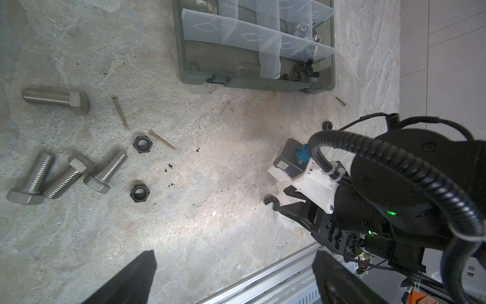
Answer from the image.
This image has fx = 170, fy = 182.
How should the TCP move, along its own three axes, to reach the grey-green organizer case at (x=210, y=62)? 35 mm left; 98 mm up; 244 mm forward
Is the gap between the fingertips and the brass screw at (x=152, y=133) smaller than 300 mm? yep
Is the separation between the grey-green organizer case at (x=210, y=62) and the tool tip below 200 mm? nope
